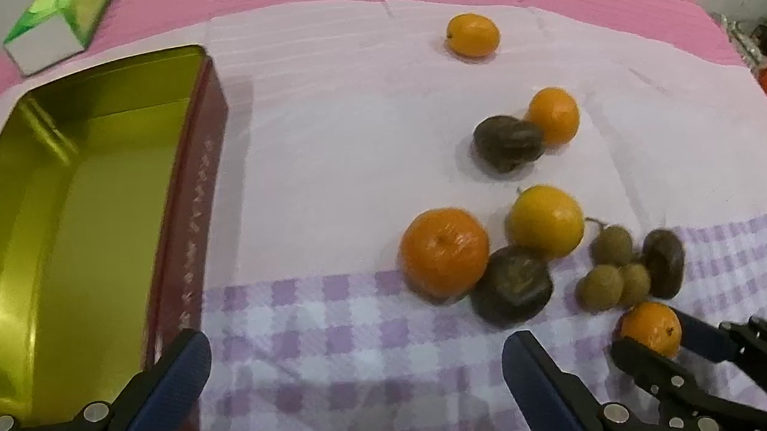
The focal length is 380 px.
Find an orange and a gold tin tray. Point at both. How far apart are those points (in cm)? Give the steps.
Orange: at (444, 249), depth ≈ 15.9 cm
Gold tin tray: at (73, 271), depth ≈ 18.5 cm
Offset across the image ≈ 21.3 cm
Depth offset = 18.5 - 15.9 = 2.6 cm
Total distance = √(offset across the image² + depth offset²) = √(21.3² + 2.6²) = 21.5 cm
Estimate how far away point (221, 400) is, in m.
0.159
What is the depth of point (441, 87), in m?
0.244
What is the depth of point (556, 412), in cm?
7.3
